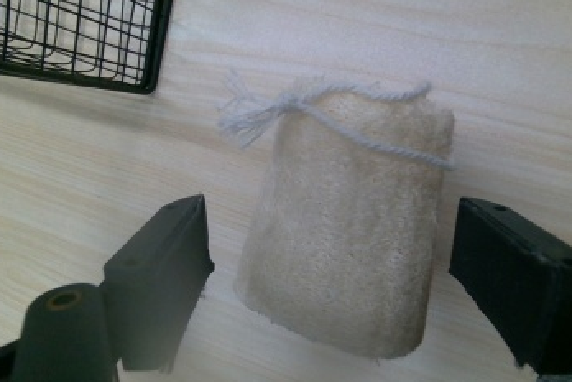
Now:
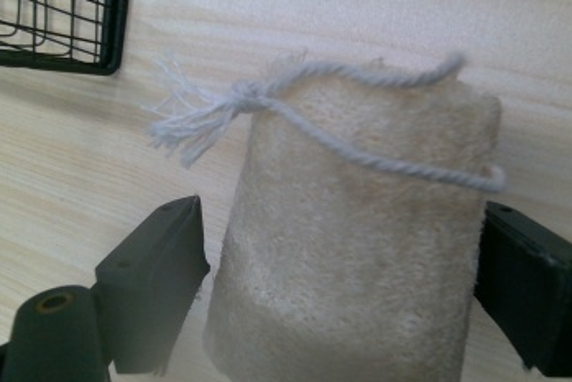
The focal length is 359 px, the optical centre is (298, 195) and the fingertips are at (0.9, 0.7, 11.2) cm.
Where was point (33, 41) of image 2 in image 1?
[85, 68]
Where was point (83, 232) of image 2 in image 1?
[116, 225]
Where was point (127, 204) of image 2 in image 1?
[155, 200]
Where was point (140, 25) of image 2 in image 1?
[173, 56]
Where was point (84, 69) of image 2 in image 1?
[126, 89]
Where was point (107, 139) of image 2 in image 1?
[142, 145]
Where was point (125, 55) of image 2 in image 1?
[160, 79]
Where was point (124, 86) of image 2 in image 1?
[158, 103]
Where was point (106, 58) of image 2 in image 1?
[145, 81]
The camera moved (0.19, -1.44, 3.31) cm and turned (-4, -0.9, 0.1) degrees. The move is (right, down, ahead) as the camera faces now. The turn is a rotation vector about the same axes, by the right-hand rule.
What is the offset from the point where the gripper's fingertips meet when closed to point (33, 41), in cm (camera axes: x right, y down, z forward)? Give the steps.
In image 1: (85, 68)
Lens distortion: small
Without the rotation = (85, 68) rotated by (4, 0.9, -0.1) degrees = (87, 41)
Shift in x = 87 - 33 = 54 px
Pixels from centre = 87 - 298 = -211 px
Depth = (focal length * move right - pixels from centre * move ahead) / shift = (359 * 0.19 - (-211) * 3.31) / 54 = (68.21 - (-698.41)) / 54 = 766.62 / 54 = 14.2 cm
Right of the camera = (x - centre x) * depth / focal length = (33 - 298) * 14.2 / 359 = -10.5 cm
Down from the camera = (y - centre y) * depth / focal length = (41 - 195) * 14.2 / 359 = -6.1 cm
From the fingertips = (right, down, depth) - fingertips = (-10.5, -6.1, 14.2) - (0.9, 0.7, 11.2) = (-11.4, -6.8, 3.0) cm
Between the fingers? no
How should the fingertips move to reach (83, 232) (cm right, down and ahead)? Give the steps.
In image 1: (116, 225)
Lens distortion: small
Without the rotation = (116, 225) rotated by (4, 0.9, -0.1) degrees = (124, 200)
Shift in x = 124 - 83 = 41 px
Pixels from centre = 124 - 298 = -174 px
Depth = (focal length * move right - pixels from centre * move ahead) / shift = (359 * 0.19 - (-174) * 3.31) / 41 = (68.21 - (-575.94)) / 41 = 644.15 / 41 = 15.7 cm
Right of the camera = (x - centre x) * depth / focal length = (83 - 298) * 15.7 / 359 = -9.4 cm
Down from the camera = (y - centre y) * depth / focal length = (232 - 195) * 15.7 / 359 = 1.6 cm
From the fingertips = (right, down, depth) - fingertips = (-9.4, 1.6, 15.7) - (0.9, 0.7, 11.2) = (-10.3, 0.9, 4.5) cm
Between the fingers? no
